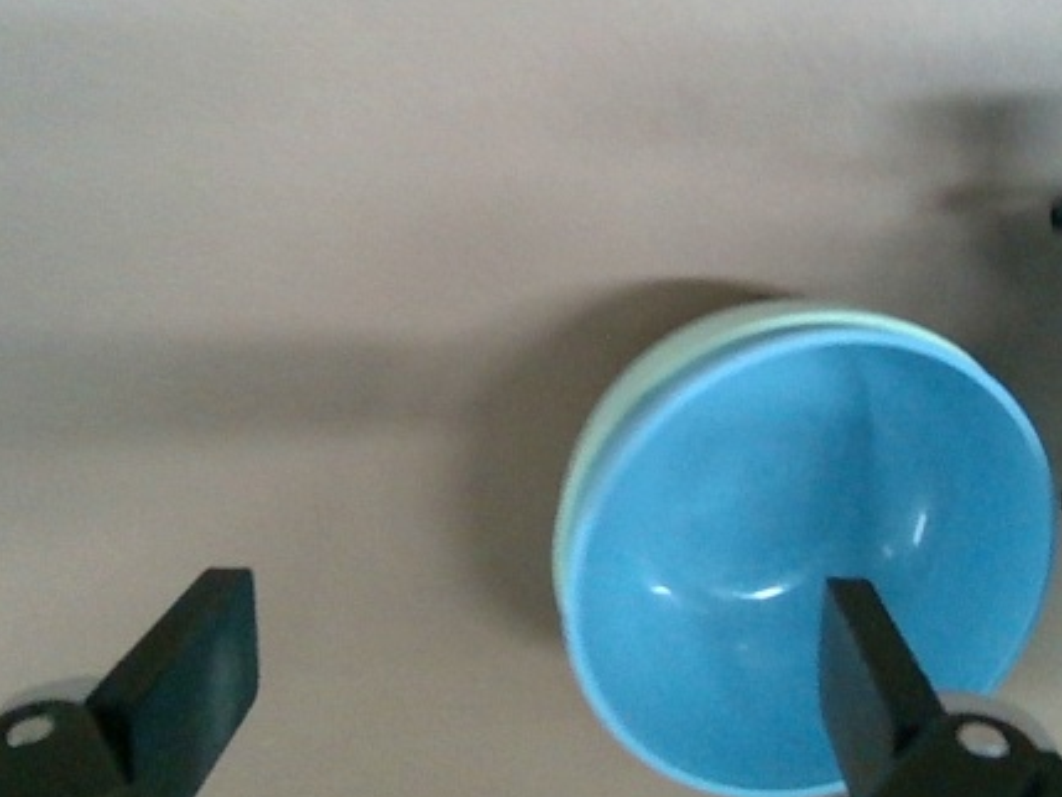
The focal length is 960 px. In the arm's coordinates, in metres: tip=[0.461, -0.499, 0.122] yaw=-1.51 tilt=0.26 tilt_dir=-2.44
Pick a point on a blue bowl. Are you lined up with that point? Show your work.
Blue bowl: pixel (785, 446)
Going straight down, the gripper lands at: (497, 354)
Offset right in the image ≈ 0.085 m
Offset up in the image ≈ -0.031 m
Image right, in the arm's axes = (cos(yaw), sin(yaw)) = (cos(-1.51), sin(-1.51)) = (0.061, -0.998)
Image up, in the arm's axes = (-sin(yaw), cos(yaw)) = (0.998, 0.061)
Move = offset right · image right + offset up · image up = 0.085 · (0.061, -0.998) + (-0.031) · (0.998, 0.061) = (-0.026, -0.087) m
New position = tip + move = (0.461, -0.499) + (-0.026, -0.087) = (0.435, -0.586) m
Length of the move = √((-0.026)² + (-0.087)²) = 0.091 m
Lined up (within 0.02 m)? 0.091 ≥ 0.02, so no
